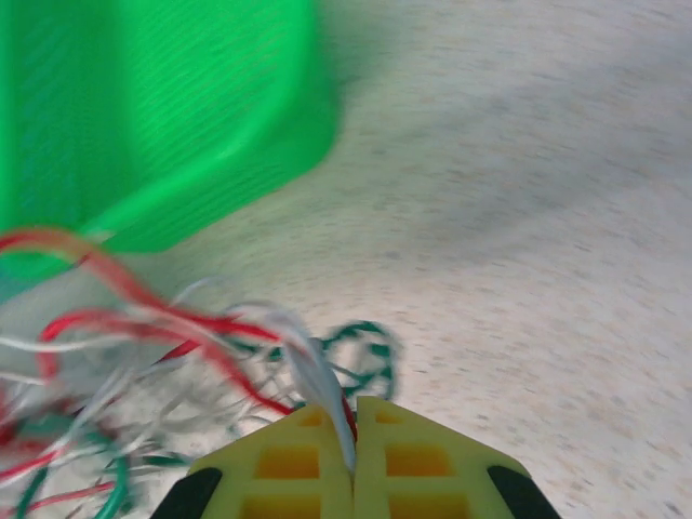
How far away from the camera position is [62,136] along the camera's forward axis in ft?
1.103

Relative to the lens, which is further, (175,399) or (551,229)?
(175,399)

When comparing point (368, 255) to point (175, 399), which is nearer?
point (368, 255)

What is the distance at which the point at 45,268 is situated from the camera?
0.256 metres

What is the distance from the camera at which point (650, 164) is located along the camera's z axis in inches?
7.78

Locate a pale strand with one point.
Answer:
(320, 384)

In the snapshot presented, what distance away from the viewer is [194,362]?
298 millimetres

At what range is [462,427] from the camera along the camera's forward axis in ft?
0.704

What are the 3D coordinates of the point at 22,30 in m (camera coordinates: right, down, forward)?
(-0.269, -0.192, 0.347)

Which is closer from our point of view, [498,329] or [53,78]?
[498,329]

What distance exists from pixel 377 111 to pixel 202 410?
23.2 centimetres

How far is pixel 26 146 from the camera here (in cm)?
31.1

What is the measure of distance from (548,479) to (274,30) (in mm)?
343

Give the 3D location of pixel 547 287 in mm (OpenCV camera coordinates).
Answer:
(99, 11, 208)

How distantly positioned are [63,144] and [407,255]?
291 mm

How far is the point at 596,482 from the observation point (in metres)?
0.185

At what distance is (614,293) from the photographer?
0.195 metres

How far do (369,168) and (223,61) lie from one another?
0.174 metres
